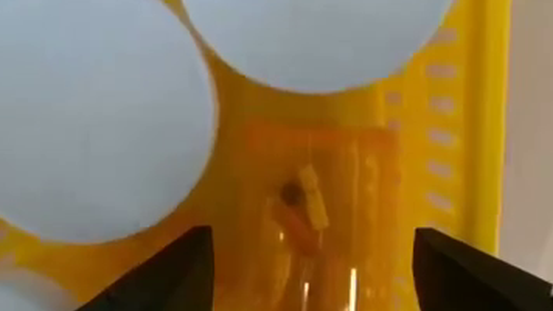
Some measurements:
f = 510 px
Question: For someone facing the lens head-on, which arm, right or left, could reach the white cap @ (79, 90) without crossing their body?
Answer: right

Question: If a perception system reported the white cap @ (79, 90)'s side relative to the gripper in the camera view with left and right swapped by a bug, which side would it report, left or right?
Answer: right

